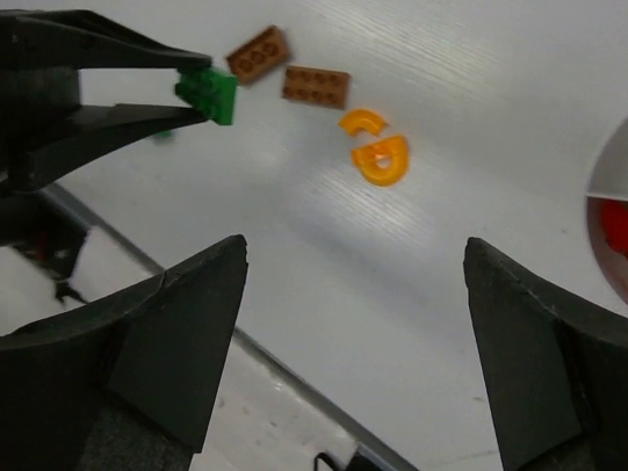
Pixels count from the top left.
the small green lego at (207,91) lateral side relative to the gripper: Left.
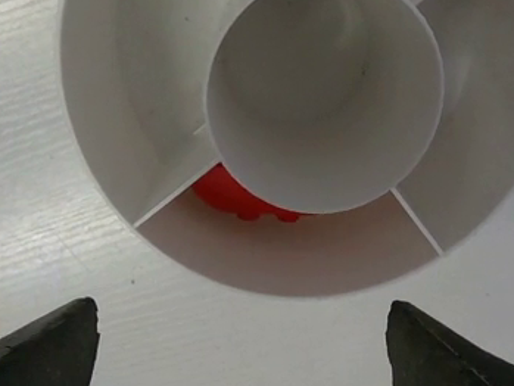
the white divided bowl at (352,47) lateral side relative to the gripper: Right.
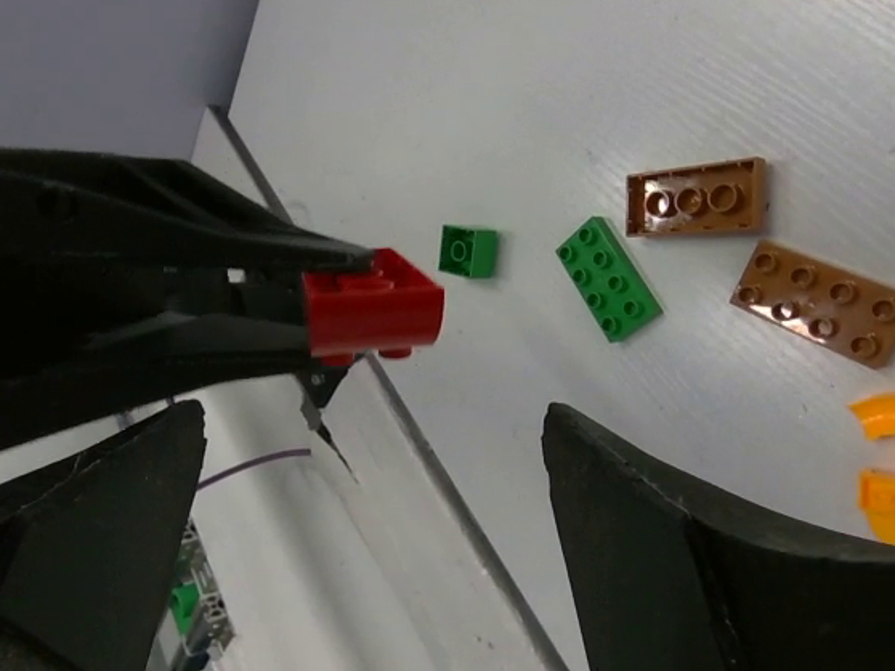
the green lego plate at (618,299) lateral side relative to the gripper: Right.
